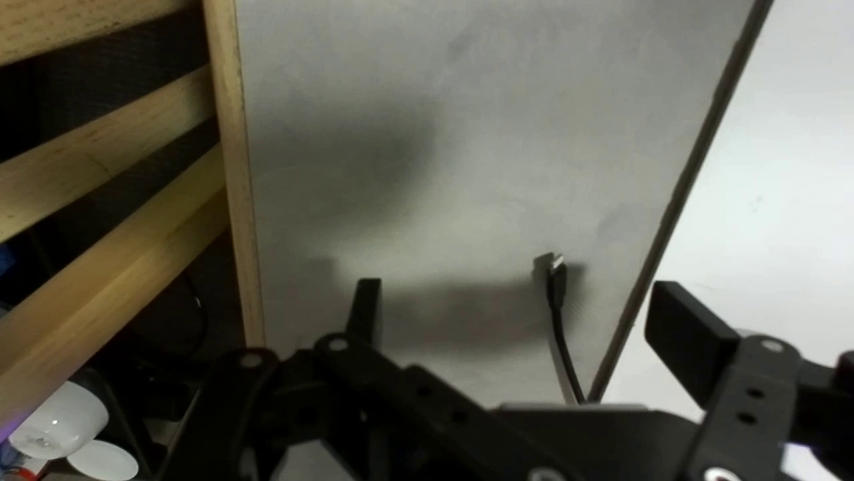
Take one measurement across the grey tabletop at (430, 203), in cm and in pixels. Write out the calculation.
Real span ≈ 15.3 cm
Endpoints: (254, 203), (667, 203)
Span in pixels = 667 − 254 = 413 px
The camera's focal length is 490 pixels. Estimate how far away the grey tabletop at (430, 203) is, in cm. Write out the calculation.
Depth = focal length × real span / span in pixels = 490 × 15.3 / 413 = 18.2 cm
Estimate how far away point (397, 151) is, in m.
0.172
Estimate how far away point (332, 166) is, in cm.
17.8
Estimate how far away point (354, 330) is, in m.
0.125
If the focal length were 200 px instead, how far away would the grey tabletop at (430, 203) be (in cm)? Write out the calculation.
Depth = focal length × real span / span in pixels = 200 × 15.3 / 413 = 7.4 cm
